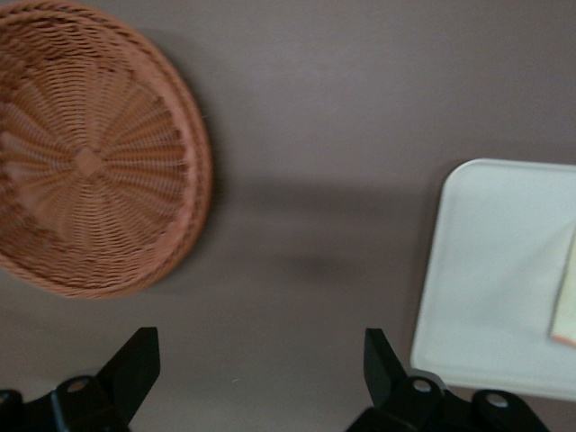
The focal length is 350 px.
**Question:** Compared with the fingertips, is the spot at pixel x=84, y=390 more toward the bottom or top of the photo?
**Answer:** Bottom.

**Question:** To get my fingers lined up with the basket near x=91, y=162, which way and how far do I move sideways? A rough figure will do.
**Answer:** 0.21m left.

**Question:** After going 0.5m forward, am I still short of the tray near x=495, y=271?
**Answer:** No.

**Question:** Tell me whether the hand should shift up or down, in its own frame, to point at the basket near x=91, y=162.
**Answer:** Up.

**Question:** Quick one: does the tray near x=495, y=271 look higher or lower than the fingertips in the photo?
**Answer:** Higher.

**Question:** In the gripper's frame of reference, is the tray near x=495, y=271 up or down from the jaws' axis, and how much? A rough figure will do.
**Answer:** 0.04m down.

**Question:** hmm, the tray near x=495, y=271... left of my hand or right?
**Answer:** Right.

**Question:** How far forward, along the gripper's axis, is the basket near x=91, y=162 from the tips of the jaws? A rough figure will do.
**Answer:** 0.24m.

